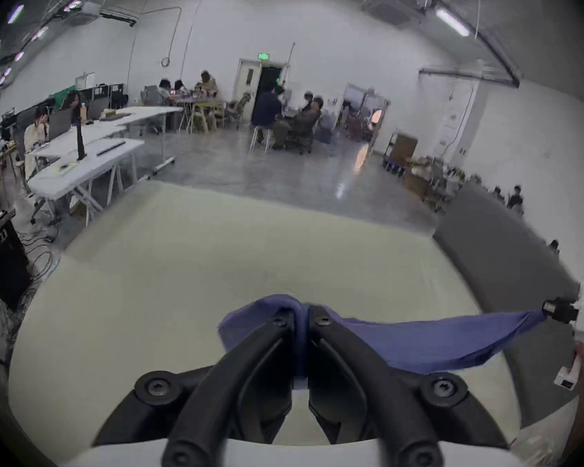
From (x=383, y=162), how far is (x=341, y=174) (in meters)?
2.51

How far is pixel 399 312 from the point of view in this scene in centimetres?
64.2

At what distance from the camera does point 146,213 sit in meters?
0.74

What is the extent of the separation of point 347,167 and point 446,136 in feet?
16.50

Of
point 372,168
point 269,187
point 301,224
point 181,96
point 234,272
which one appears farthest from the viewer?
point 372,168

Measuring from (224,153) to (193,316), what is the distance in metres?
3.06

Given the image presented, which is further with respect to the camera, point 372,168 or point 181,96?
point 372,168

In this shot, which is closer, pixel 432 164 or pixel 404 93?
pixel 432 164

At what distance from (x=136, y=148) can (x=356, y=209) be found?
2.42m

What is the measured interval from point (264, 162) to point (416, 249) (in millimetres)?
2653

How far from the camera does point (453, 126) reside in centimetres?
470.6

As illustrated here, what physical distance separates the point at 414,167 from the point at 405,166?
0.78 metres

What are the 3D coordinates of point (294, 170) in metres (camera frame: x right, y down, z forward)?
(0.038, -1.002, 3.030)

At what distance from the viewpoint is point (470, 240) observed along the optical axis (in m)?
0.84

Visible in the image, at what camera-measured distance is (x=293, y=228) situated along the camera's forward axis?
2.999 ft

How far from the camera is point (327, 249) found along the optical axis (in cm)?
85.1

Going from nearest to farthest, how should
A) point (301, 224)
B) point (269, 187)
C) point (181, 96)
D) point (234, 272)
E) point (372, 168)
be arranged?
point (234, 272), point (301, 224), point (269, 187), point (181, 96), point (372, 168)

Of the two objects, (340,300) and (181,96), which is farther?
(181,96)

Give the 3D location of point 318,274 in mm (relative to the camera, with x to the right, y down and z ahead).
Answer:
(100, 154, 725)

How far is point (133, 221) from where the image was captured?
686mm

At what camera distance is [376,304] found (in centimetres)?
65.9

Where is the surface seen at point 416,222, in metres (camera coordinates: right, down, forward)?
(1.929, -0.145, 2.665)

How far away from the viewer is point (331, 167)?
11.907ft
